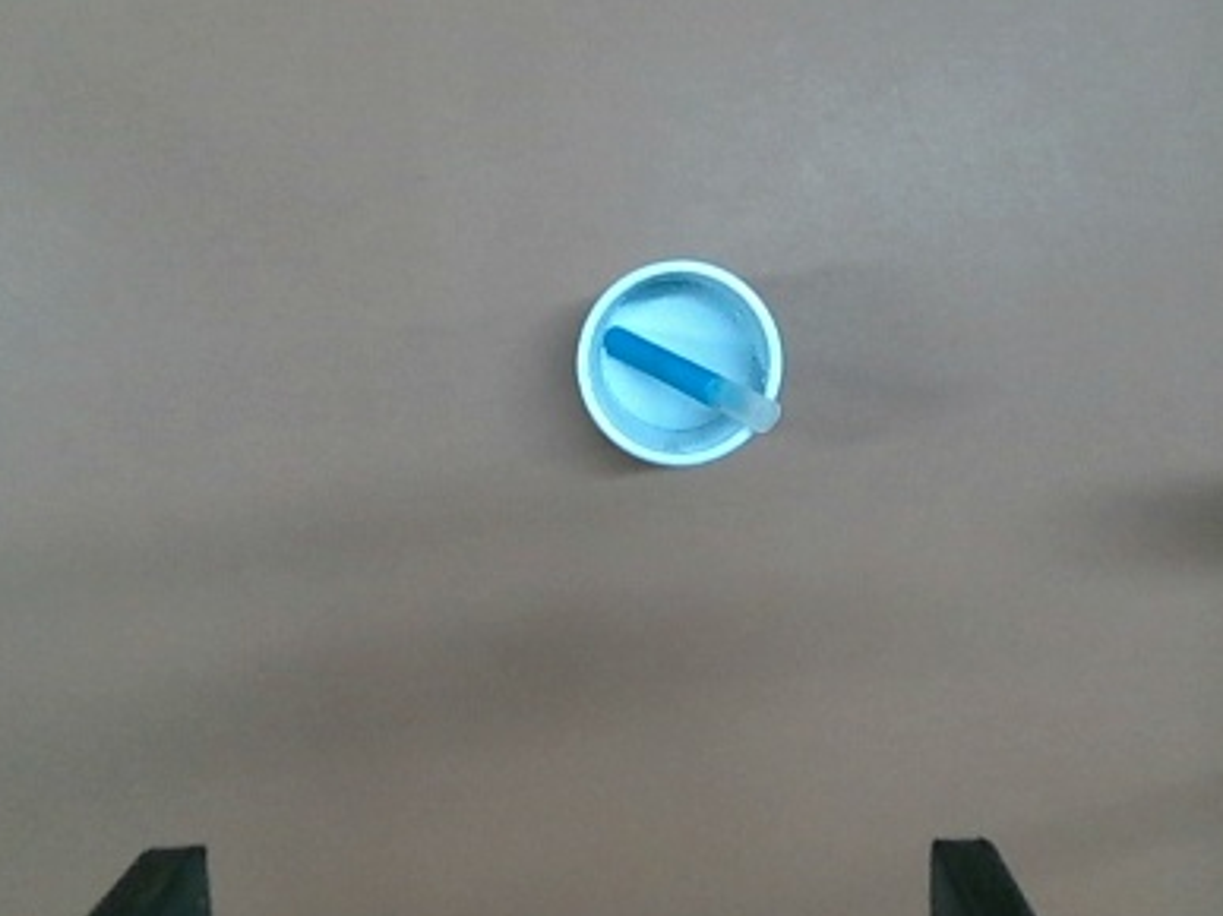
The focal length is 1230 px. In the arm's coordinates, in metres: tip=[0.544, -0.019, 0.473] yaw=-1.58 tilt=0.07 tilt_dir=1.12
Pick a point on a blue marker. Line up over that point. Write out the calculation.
Blue marker: at (690, 374)
Spot straight below the gripper: (683, 461)
Gap right in the picture ≈ 0.006 m
Gap up in the picture ≈ 0.047 m
Picture right, in the arm's axes = (cos(yaw), sin(yaw)) = (cos(-1.58), sin(-1.58)) = (-0.009, -1.000)
Picture up, in the arm's axes = (-sin(yaw), cos(yaw)) = (1.000, -0.009)
Move = gap right × picture right + gap up × picture up = 0.006 × (-0.009, -1.000) + 0.047 × (1.000, -0.009) = (0.047, -0.006) m
New position = tip + move = (0.544, -0.019) + (0.047, -0.006) = (0.591, -0.025) m
Length of the move = √(0.047² + (-0.006)²) = 0.047 m
Lined up to begin with (within 0.02 m)? 0.047 ≥ 0.02, so no
